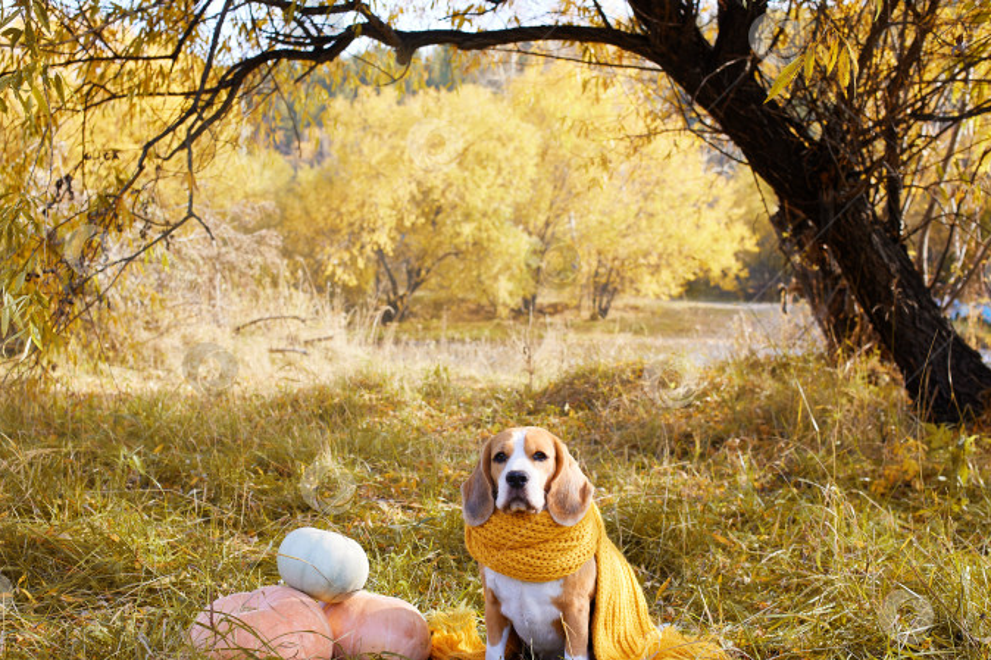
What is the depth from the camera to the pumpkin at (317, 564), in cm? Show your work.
Edges: (277, 564), (369, 564)
Actual span across the view ≈ 29.2 cm
Apparent span = 369 − 277 = 92 px
Focal length ≈ 790 px
Distance from the camera = focal length × actual span ÷ apparent span = 790 × 29.2 ÷ 92 = 250.7 cm
